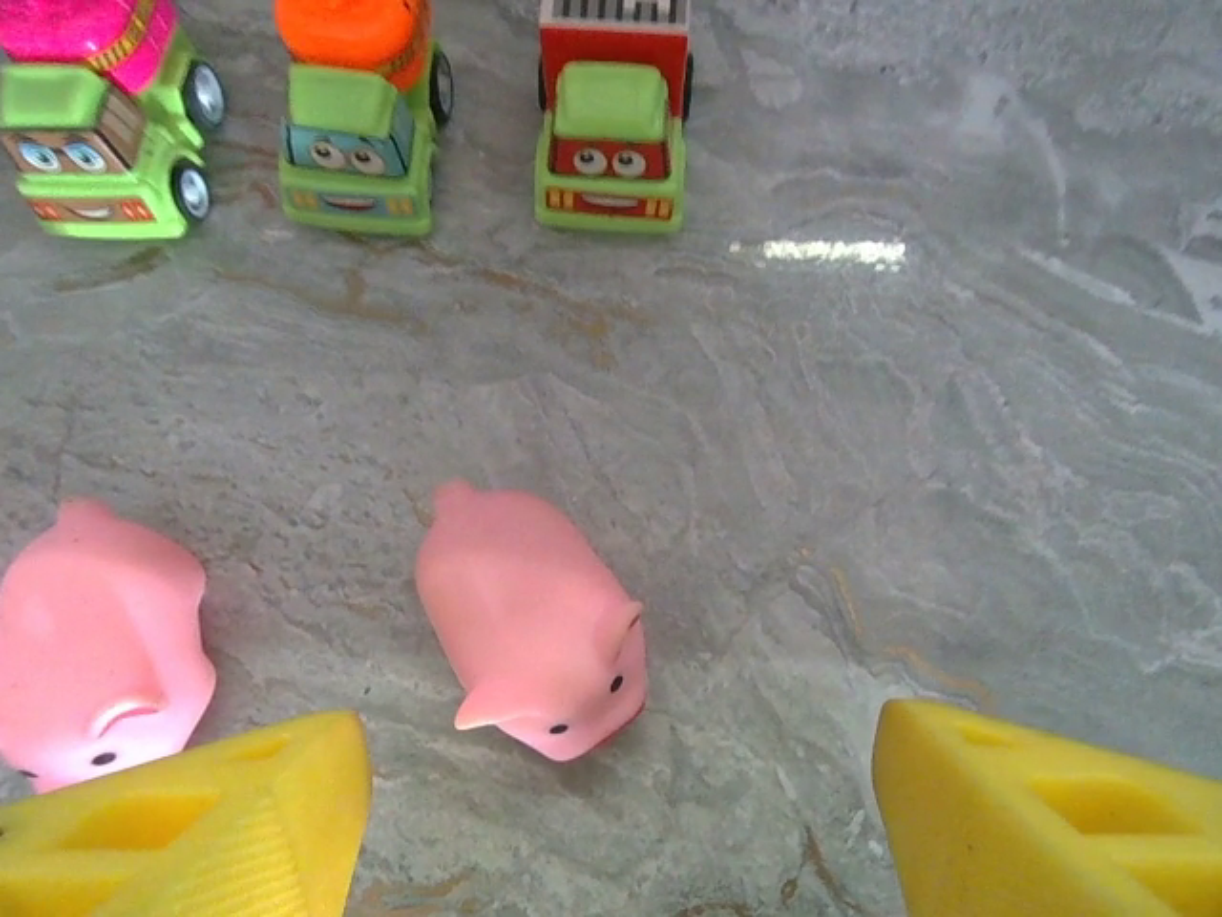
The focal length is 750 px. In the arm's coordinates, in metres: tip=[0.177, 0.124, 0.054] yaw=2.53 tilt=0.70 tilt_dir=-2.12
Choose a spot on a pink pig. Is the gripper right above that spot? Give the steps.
Pink pig: at (535, 621)
Going straight down, the gripper lands at: (630, 721)
Error right in the picture: about -0.014 m
Error up in the picture: about 0.017 m
Picture right, in the arm's axes = (cos(yaw), sin(yaw)) = (cos(2.53), sin(2.53)) = (-0.819, 0.574)
Picture up, in the arm's axes = (-sin(yaw), cos(yaw)) = (-0.574, -0.819)
Move = error right * picture right + error up * picture up = -0.014 * (-0.819, 0.574) + 0.017 * (-0.574, -0.819) = (0.002, -0.022) m
Goal = tip + move = (0.177, 0.124) + (0.002, -0.022) = (0.179, 0.102) m
Distance to move = sqrt(0.002^2 + (-0.022)^2) = 0.022 m
Lined up (within 0.02 m)? 0.022 >= 0.02, so no
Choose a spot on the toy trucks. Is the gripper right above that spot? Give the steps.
Toy trucks: at (354, 144)
Going straight down, the gripper lands at: (630, 721)
Error right in the picture: about -0.047 m
Error up in the picture: about 0.102 m
Picture right, in the arm's axes = (cos(yaw), sin(yaw)) = (cos(2.53), sin(2.53)) = (-0.819, 0.574)
Picture up, in the arm's axes = (-sin(yaw), cos(yaw)) = (-0.574, -0.819)
Move = error right * picture right + error up * picture up = -0.047 * (-0.819, 0.574) + 0.102 * (-0.574, -0.819) = (-0.020, -0.111) m
Goal = tip + move = (0.177, 0.124) + (-0.020, -0.111) = (0.157, 0.013) m
Distance to move = sqrt((-0.020)^2 + (-0.111)^2) = 0.113 m
Lined up (within 0.02 m)? 0.113 >= 0.02, so no
